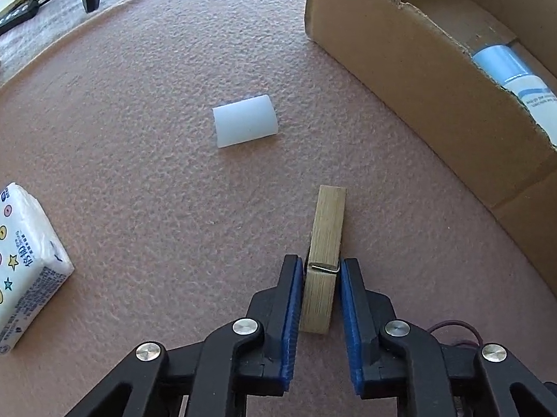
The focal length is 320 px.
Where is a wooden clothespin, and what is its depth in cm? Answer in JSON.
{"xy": [325, 238], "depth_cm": 12.7}
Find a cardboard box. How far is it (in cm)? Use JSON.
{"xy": [403, 5], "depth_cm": 10.9}
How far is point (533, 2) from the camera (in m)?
0.181
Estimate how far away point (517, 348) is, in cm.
11.8
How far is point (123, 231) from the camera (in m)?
0.125
